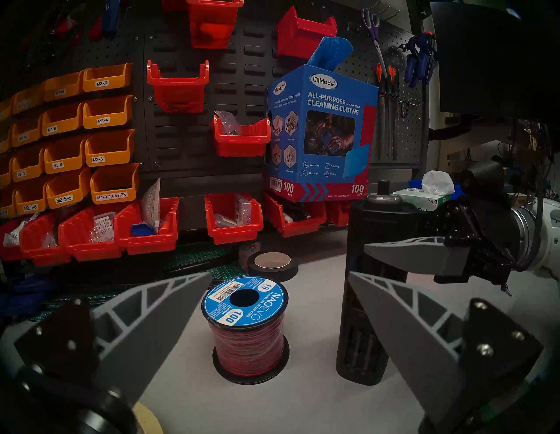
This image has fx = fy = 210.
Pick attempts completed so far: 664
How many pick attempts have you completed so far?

I have completed 664 pick attempts so far.

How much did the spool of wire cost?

I can't tell its price from the photo.

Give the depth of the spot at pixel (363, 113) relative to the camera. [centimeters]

40.0 cm.

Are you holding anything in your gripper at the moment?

No, my gripper is open and there is nothing between its fingers.

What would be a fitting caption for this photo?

A robot gripper's view of a cluttered workbench beneath a pegboard of storage bins.

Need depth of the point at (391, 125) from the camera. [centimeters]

67.2 cm.

